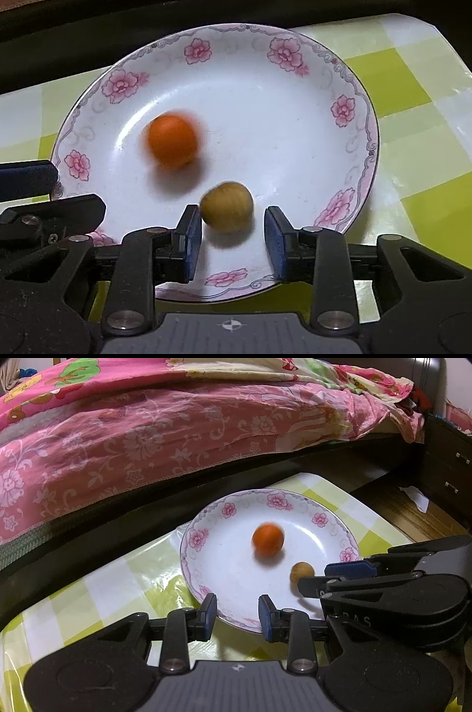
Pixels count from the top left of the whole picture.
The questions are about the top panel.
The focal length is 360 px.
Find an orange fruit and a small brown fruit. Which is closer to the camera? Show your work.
Orange fruit: at (174, 140), depth ≈ 19.4 cm
Small brown fruit: at (227, 205), depth ≈ 14.3 cm
Comparison: 14.3 < 19.4
Closer to the camera: small brown fruit
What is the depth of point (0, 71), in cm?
28.0
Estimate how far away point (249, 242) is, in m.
0.17
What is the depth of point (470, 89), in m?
0.22
